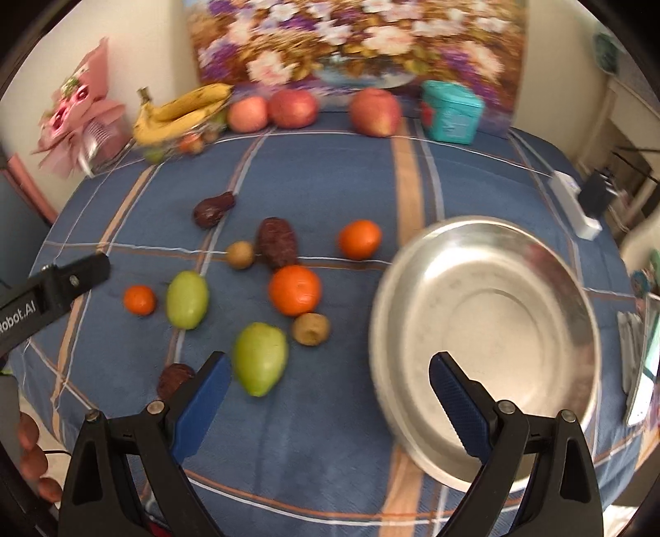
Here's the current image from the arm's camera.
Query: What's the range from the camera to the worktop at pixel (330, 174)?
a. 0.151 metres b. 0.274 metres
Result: b.
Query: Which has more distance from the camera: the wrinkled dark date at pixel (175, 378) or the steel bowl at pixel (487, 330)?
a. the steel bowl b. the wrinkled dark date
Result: a.
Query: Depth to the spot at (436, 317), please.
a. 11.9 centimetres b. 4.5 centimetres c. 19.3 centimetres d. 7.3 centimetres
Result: c.
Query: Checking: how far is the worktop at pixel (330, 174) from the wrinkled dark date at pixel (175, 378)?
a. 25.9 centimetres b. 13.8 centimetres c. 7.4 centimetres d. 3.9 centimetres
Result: a.
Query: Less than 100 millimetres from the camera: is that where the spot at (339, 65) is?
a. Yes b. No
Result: b.
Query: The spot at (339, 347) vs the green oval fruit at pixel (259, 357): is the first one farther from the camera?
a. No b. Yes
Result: b.
